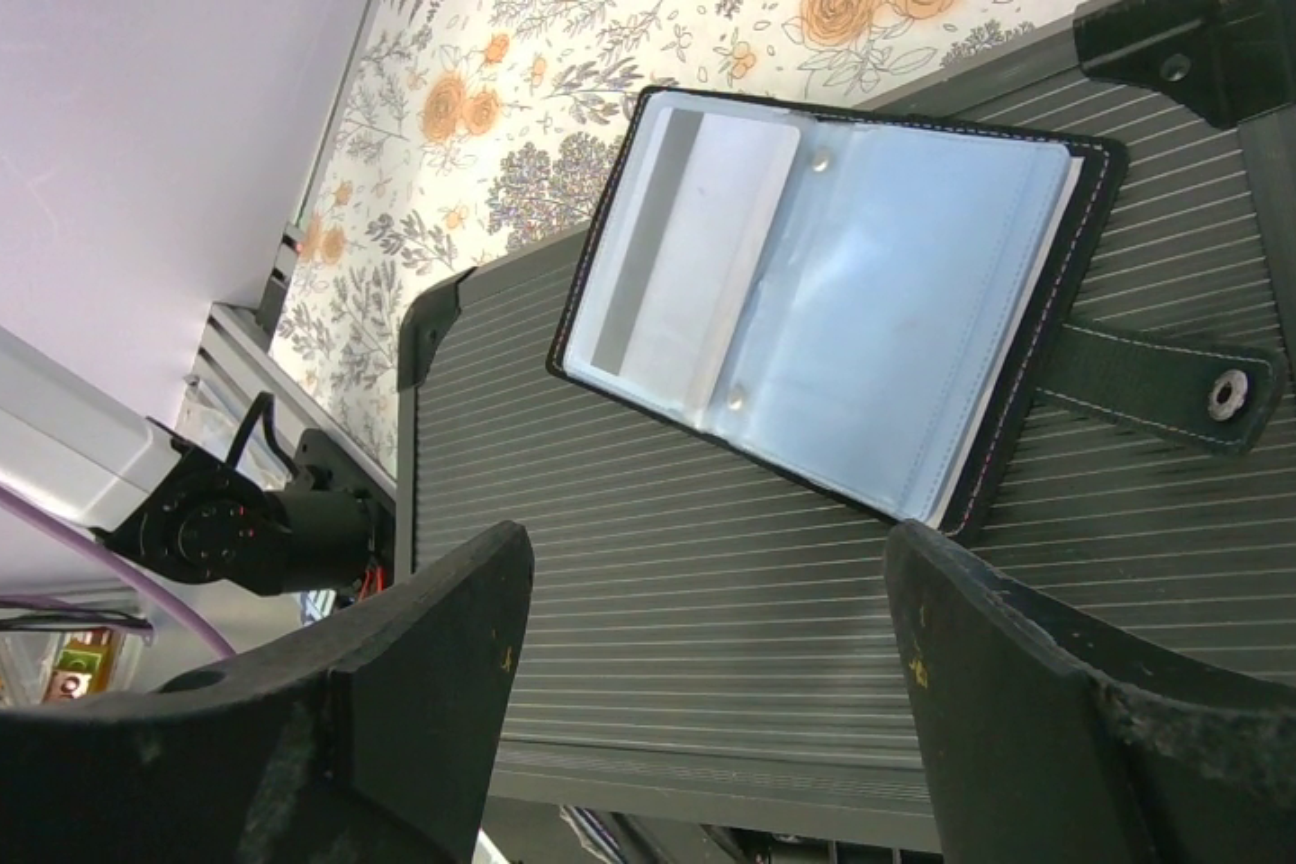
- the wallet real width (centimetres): 9.9
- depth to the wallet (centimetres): 21.1
